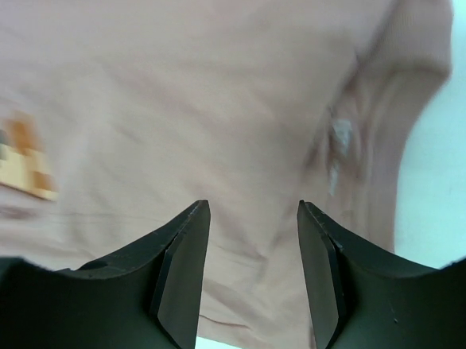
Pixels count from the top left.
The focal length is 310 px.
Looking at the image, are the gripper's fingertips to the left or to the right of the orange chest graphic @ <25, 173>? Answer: right
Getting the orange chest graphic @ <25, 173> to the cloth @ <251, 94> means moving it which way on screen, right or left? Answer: right
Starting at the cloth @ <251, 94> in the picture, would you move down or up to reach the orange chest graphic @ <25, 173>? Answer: down
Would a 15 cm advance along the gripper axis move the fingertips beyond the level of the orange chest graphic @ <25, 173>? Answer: yep
